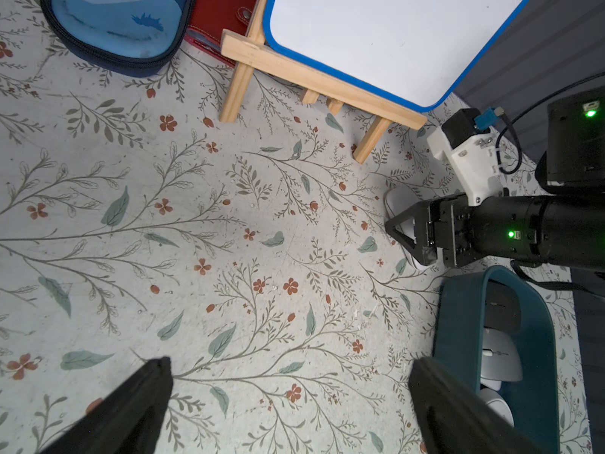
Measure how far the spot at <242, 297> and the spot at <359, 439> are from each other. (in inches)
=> 7.5
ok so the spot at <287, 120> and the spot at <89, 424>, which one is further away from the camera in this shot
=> spot at <287, 120>
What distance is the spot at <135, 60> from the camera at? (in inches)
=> 8.2
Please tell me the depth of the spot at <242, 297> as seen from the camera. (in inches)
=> 9.6
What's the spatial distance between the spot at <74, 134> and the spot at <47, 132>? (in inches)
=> 0.7
